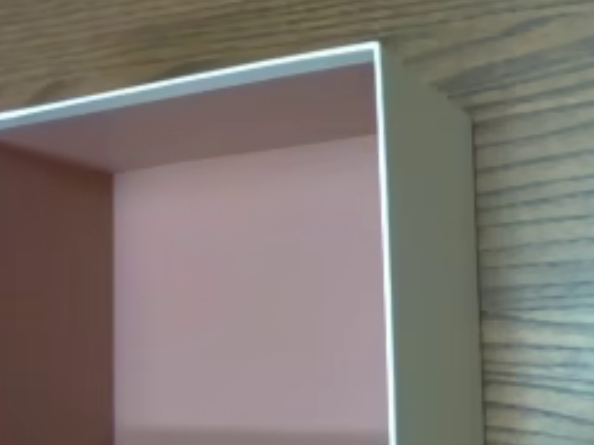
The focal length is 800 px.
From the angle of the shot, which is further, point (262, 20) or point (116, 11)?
point (116, 11)

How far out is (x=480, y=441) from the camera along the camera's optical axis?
296 mm

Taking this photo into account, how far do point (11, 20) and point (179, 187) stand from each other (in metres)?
0.155

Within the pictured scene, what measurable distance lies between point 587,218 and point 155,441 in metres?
0.225

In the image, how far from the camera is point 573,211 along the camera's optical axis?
0.297 meters

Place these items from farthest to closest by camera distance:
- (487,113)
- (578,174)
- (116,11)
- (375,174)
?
1. (116,11)
2. (375,174)
3. (487,113)
4. (578,174)

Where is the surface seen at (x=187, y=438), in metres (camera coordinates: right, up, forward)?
(-0.050, -0.101, 0.373)

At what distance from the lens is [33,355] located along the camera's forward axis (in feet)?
1.173

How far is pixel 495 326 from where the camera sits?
1.006 ft

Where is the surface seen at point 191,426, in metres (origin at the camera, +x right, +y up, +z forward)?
(-0.047, -0.095, 0.373)

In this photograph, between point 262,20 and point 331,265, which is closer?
point 331,265

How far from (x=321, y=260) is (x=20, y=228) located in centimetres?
12.7

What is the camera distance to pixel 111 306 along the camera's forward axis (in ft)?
1.326

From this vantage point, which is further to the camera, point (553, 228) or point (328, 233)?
point (328, 233)

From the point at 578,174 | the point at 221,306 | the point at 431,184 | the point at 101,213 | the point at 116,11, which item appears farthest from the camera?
the point at 116,11

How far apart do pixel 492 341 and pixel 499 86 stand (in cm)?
10.3

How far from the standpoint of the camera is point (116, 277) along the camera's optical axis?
40.8cm

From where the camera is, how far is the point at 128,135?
1.148ft

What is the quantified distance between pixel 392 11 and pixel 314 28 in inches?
1.52

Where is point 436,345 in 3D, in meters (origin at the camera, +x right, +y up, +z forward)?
(0.048, -0.042, 0.264)

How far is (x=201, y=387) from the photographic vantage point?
1.223 feet

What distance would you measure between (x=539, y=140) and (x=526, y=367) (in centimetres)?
9.0

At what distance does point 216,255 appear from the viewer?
1.244 feet
